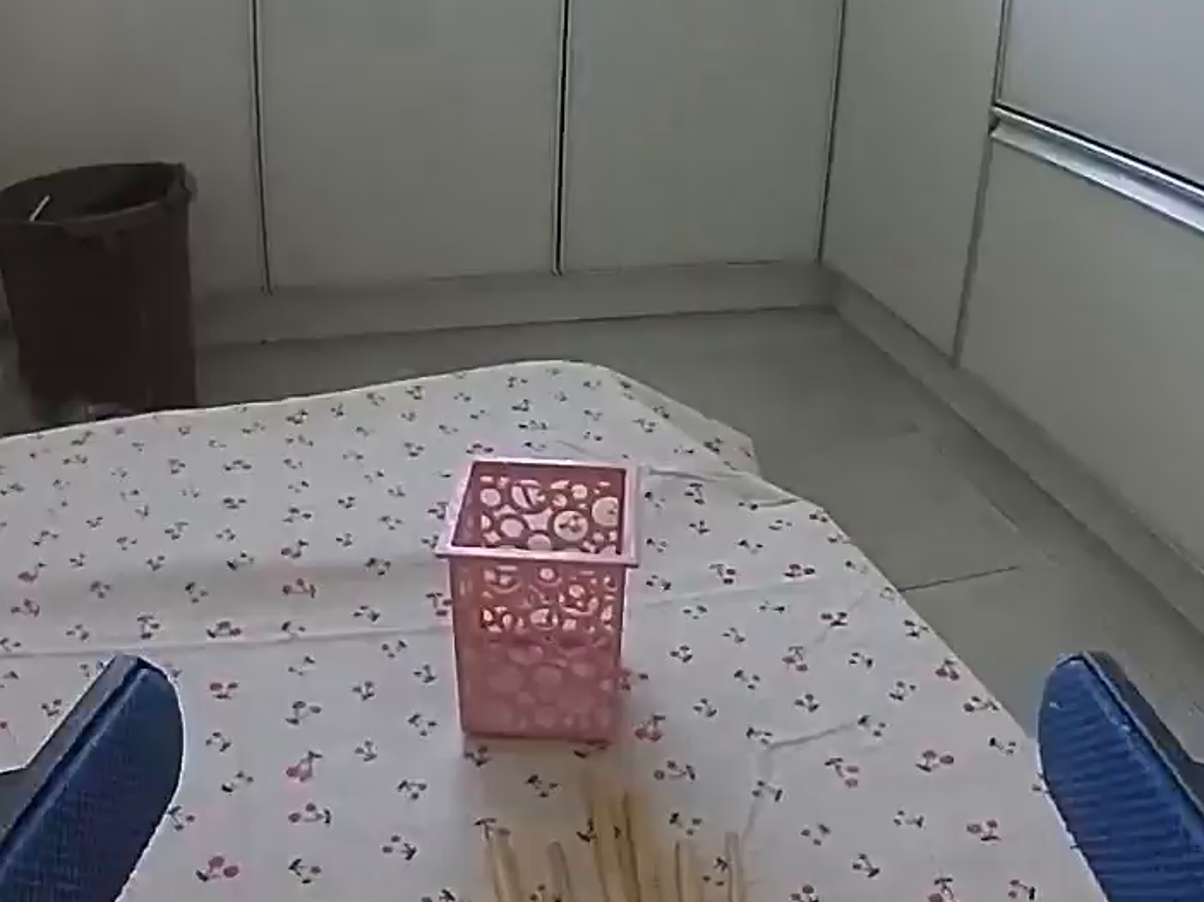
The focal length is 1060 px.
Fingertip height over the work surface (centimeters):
24.4
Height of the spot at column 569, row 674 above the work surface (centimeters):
3.7
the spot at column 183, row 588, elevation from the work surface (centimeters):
0.0
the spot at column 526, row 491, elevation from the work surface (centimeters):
8.4
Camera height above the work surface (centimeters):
33.1
